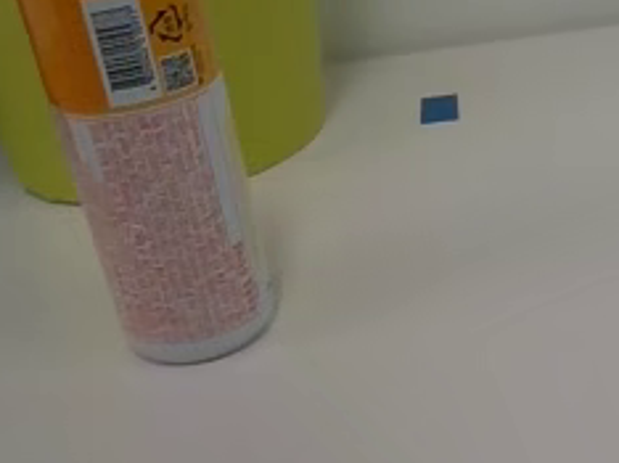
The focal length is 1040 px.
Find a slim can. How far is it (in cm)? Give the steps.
Position in the image: (120, 43)
Opposite edges: (70, 157), (229, 117)
Apparent size = √((229 − 70)² + (157 − 117)²) = 164 px
True size ≈ 4.8 cm
Distance from the camera = focal length × true size / apparent size = 1040 × 4.8 / 164 = 30.4 cm
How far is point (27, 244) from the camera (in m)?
0.44
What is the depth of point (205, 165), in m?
0.31
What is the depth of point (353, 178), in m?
0.46
